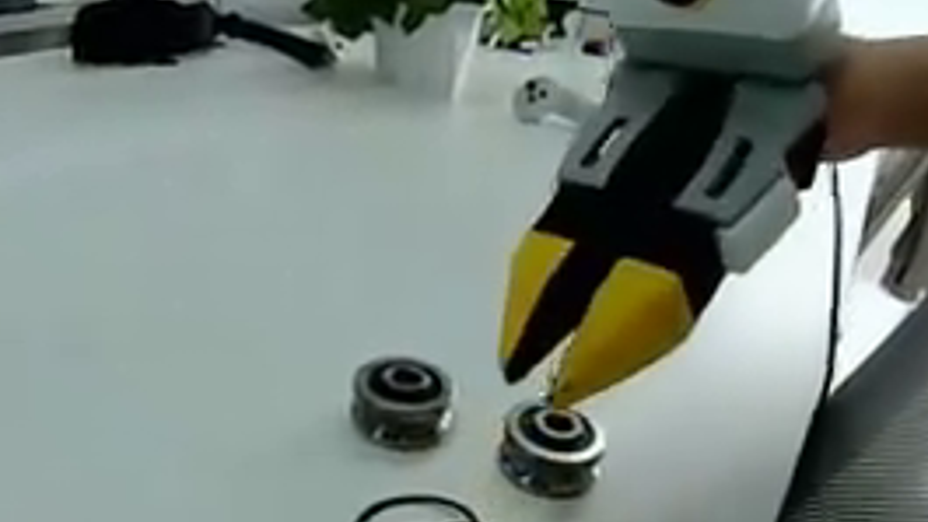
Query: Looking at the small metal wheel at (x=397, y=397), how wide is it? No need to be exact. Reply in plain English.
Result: Something like 4 cm.
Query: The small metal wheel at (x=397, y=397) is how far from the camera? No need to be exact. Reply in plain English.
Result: Its depth is about 30 cm.
